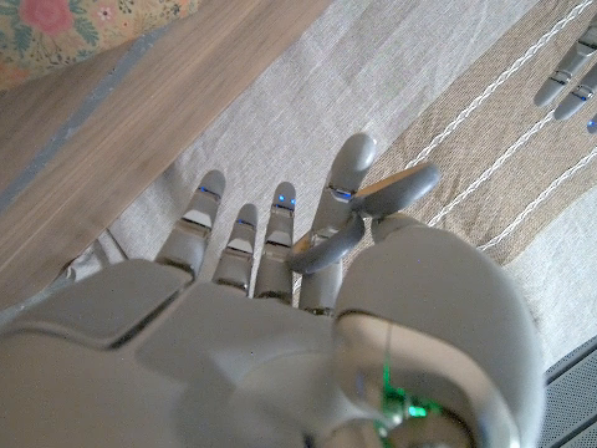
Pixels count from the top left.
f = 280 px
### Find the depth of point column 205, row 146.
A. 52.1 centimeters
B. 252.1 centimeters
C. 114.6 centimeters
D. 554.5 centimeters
A

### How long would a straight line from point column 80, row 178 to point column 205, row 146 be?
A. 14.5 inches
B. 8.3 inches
B

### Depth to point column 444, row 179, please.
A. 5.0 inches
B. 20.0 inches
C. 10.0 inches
B

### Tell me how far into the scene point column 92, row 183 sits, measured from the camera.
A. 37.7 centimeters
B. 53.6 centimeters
A

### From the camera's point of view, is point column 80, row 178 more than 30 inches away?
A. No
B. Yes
A

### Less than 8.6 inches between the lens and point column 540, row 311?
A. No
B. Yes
A

